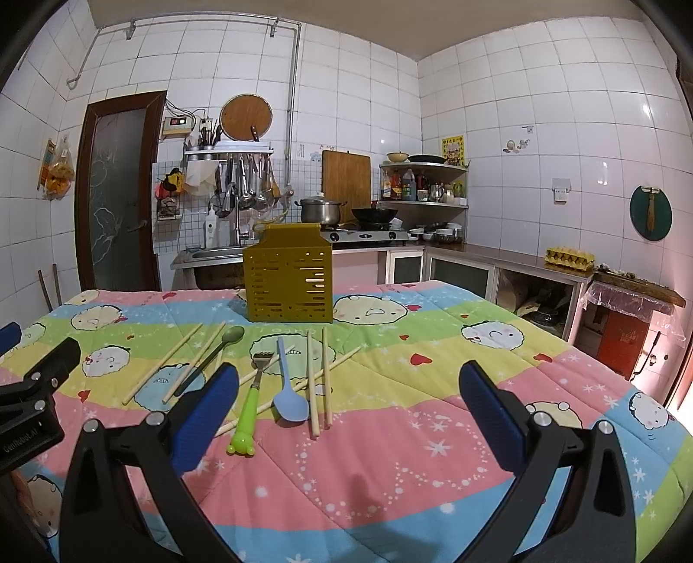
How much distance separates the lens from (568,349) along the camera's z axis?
27.5 centimetres

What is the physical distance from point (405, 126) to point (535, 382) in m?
2.55

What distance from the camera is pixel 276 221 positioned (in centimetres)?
176.3

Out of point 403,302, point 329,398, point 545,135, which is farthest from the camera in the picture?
point 545,135

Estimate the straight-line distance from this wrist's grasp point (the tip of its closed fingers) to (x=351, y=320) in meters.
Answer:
0.33

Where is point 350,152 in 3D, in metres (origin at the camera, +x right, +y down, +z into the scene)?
(0.026, -1.065, 1.967)

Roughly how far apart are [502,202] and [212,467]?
218.7 centimetres

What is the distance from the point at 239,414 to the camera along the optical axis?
22.0cm

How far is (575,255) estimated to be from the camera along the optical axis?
42.03 inches

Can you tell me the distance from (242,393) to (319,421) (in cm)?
9.2

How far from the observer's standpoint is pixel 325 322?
0.46m

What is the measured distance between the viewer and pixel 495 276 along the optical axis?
52.09 inches

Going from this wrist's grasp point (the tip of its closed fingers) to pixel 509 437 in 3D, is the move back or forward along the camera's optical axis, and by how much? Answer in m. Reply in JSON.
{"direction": "back", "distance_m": 0.070}

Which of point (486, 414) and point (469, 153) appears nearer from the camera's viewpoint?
point (486, 414)

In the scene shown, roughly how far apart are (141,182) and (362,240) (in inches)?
59.47

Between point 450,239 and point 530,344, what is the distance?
5.872 feet

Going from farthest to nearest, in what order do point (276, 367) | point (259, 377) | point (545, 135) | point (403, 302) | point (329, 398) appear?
point (545, 135), point (403, 302), point (276, 367), point (259, 377), point (329, 398)

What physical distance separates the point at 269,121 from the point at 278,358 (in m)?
1.81

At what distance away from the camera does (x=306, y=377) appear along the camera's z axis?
29.0 centimetres

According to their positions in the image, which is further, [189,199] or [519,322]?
[189,199]

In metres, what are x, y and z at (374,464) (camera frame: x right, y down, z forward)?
(0.020, 0.137, 0.170)

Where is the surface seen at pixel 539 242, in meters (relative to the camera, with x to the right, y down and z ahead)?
(1.363, -0.300, 1.524)

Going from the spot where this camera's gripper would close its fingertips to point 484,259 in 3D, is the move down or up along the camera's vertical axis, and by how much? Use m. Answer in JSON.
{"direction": "up", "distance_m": 0.178}

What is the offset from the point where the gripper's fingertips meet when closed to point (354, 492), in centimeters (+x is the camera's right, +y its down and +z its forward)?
(0.4, 10.8, 1.6)

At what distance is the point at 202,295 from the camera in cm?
55.0

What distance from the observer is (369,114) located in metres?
1.97

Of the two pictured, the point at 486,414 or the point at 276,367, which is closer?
the point at 486,414
